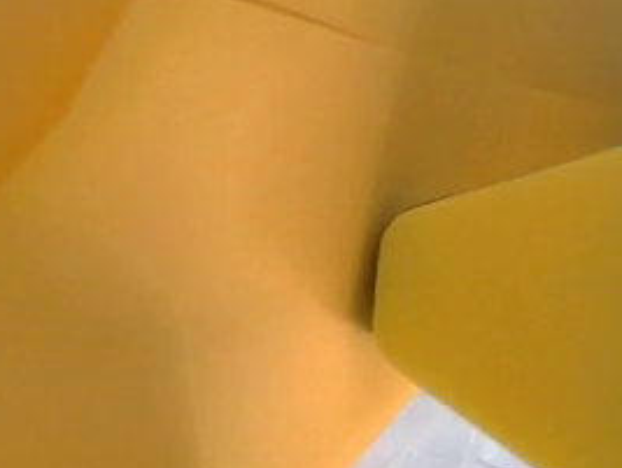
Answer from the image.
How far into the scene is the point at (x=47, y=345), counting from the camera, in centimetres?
7.2
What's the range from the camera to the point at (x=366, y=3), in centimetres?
9.0
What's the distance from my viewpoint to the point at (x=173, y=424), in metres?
0.081
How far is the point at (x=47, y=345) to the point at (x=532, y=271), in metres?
0.040
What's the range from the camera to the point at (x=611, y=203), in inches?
2.8
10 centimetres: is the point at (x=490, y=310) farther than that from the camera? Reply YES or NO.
NO
